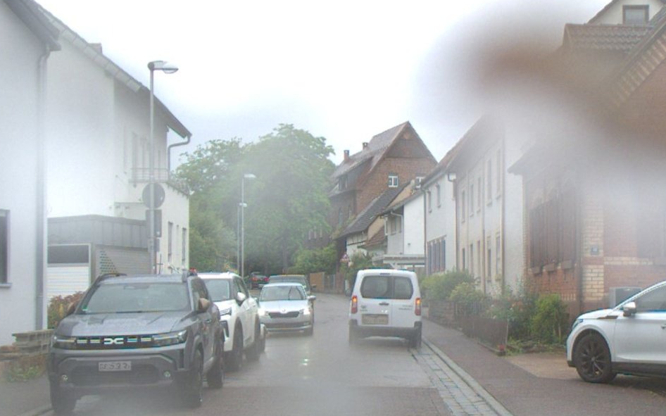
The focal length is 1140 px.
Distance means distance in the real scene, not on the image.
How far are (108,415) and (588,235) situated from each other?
12.6 m

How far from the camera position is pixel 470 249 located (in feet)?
158

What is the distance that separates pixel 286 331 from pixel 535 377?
1516 cm

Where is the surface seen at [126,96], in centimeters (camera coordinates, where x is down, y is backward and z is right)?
(-346, -3759, -672)

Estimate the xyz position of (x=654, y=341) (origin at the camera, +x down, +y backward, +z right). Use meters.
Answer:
(1.80, -15.80, 4.53)

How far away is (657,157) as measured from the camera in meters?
23.7

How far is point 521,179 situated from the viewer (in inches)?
1439

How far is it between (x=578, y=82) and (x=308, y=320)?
35.6ft

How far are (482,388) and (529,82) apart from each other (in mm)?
21492

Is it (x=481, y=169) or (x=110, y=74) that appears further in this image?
(x=481, y=169)

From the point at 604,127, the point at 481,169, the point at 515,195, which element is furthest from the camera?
the point at 481,169

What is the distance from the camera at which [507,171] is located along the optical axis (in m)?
36.5

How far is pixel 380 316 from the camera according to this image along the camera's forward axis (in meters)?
26.7

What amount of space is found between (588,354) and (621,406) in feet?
9.36

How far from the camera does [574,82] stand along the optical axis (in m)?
25.7

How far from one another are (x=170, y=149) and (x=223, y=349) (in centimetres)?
3049

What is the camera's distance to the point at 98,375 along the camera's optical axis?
1336 centimetres

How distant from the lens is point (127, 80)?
120ft

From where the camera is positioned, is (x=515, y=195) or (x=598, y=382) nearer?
(x=598, y=382)

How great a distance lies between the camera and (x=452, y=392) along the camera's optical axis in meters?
16.6

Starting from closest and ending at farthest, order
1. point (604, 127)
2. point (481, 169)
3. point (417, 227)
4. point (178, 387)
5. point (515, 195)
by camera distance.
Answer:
point (178, 387), point (604, 127), point (515, 195), point (481, 169), point (417, 227)

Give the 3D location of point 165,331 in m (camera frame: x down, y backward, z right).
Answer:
(1.40, -13.56, -1.98)

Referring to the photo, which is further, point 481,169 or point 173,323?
point 481,169
